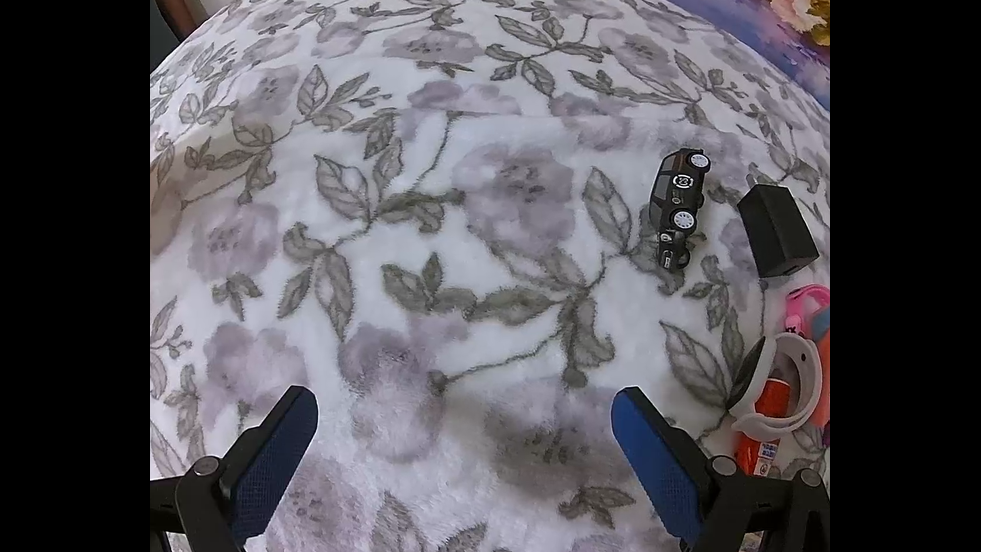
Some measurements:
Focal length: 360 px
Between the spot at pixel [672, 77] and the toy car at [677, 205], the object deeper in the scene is the spot at pixel [672, 77].
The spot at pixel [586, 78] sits 22.1 centimeters from the camera.
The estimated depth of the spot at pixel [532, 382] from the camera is 15.5 centimeters.
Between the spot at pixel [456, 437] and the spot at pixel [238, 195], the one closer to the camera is the spot at pixel [456, 437].
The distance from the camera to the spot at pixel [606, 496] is 13.8 centimeters.
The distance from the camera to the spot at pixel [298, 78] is 21.6 centimeters.
